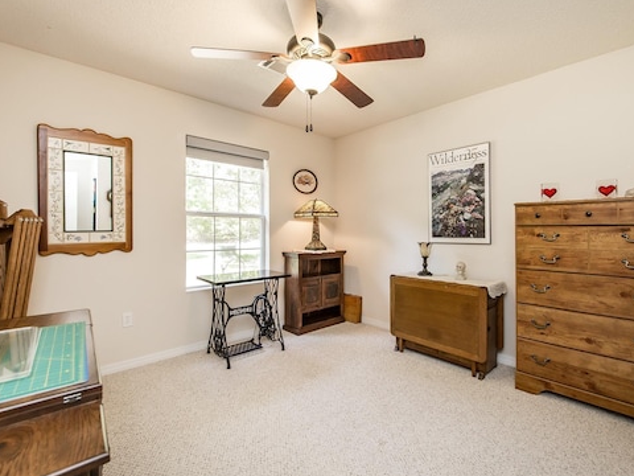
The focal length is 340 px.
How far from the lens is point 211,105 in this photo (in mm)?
3510

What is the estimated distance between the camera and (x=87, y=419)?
832 millimetres

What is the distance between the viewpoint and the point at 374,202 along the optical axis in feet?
13.5

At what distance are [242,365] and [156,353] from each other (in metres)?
0.82

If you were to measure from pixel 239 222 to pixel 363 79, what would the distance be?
6.60ft

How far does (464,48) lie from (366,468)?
271 cm

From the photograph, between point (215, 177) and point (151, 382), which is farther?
point (215, 177)

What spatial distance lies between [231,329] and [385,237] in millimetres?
1998

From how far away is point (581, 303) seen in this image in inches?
81.9

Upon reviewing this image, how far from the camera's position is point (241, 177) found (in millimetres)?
3859

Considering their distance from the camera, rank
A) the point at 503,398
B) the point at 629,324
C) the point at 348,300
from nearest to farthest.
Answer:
the point at 629,324
the point at 503,398
the point at 348,300

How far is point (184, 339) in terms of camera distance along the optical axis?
3407 mm

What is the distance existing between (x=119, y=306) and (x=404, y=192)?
2.98 meters

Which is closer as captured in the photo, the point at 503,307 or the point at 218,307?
the point at 503,307

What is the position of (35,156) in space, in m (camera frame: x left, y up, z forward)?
(2.07, 0.61, 2.67)

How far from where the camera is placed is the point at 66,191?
2.79 meters

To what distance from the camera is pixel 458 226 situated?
3.24 metres

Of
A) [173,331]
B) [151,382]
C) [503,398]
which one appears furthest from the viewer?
[173,331]

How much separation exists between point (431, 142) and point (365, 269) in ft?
5.65

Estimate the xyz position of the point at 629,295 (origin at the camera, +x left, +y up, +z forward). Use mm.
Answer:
(-1888, -346, 1890)

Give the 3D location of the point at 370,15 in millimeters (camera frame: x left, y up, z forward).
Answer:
(-331, 1350, 1981)

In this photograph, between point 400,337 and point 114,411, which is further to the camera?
point 400,337

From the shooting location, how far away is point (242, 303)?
12.4 ft
